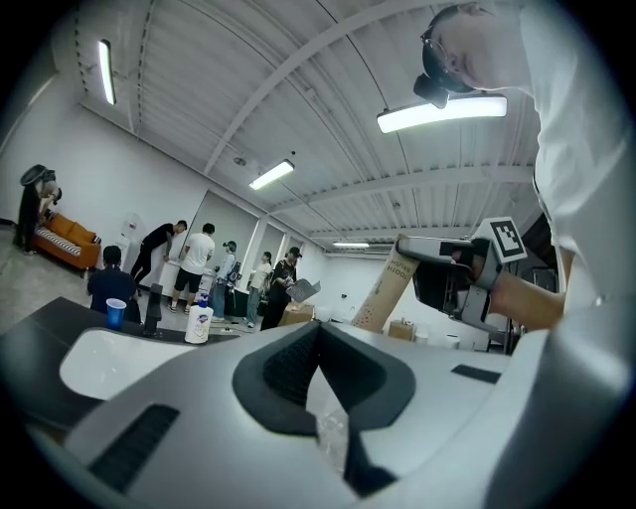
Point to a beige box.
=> (391,286)
